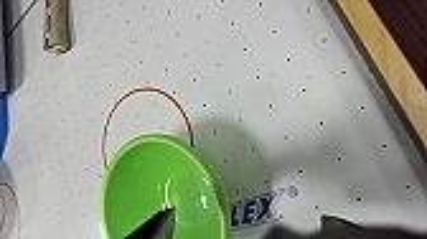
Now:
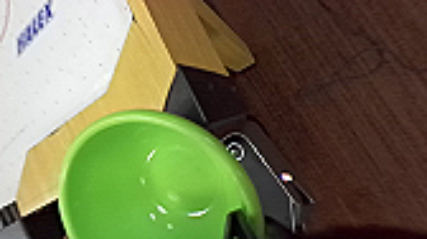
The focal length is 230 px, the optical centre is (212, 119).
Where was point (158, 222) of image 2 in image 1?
out of view
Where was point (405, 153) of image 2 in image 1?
out of view
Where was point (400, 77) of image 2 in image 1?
out of view
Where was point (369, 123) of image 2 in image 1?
out of view
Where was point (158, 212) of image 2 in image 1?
out of view
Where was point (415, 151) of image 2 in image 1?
out of view
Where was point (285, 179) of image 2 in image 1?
out of view
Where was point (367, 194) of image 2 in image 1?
out of view
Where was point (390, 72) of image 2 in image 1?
out of view
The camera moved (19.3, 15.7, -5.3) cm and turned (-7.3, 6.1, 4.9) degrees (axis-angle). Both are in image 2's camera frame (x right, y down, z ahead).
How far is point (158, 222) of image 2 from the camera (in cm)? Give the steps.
Match in image 1: out of view, so can't triangulate
Estimated depth ≈ 16.9 cm
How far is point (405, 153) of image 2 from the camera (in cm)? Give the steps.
Match in image 1: out of view, so can't triangulate
Estimated depth ≈ 75.9 cm
